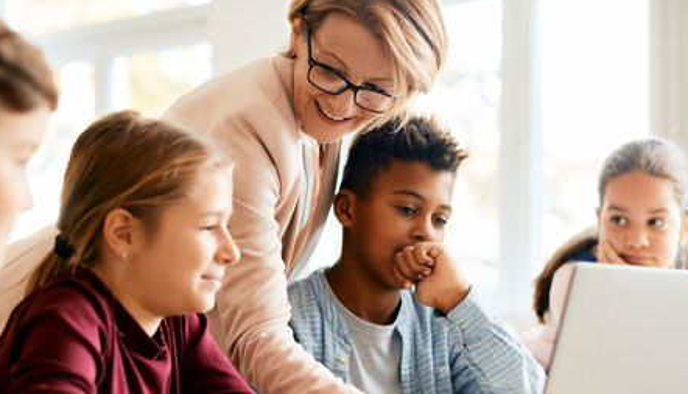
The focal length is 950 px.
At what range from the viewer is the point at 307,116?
1.61 meters

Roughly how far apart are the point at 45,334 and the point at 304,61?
696mm

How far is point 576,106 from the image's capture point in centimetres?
382

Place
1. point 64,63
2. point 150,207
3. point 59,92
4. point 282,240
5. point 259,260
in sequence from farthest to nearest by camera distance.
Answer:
point 64,63, point 282,240, point 259,260, point 150,207, point 59,92

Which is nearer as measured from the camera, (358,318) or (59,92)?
(59,92)

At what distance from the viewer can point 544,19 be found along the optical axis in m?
3.89

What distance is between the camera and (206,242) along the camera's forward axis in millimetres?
1234

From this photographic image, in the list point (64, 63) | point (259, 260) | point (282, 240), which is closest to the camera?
point (259, 260)

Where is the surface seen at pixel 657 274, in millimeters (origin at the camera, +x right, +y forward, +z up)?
(363, 1105, -90)

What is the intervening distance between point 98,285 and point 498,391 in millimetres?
753

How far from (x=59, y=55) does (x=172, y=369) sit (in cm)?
453

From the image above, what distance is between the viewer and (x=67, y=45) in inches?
214

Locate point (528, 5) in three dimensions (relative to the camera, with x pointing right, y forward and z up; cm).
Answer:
(74, 389, 77)

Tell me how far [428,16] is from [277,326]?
0.57 m

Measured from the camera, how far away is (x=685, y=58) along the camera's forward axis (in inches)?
124

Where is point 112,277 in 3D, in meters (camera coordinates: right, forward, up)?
(-0.30, 1.22, -0.10)

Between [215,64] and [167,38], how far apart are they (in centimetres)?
78

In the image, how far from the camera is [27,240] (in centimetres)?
151

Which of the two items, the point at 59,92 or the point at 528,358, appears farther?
the point at 528,358

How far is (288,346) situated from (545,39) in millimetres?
2792

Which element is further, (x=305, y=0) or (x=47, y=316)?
(x=305, y=0)

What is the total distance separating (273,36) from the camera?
4233mm

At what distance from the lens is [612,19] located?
3777mm
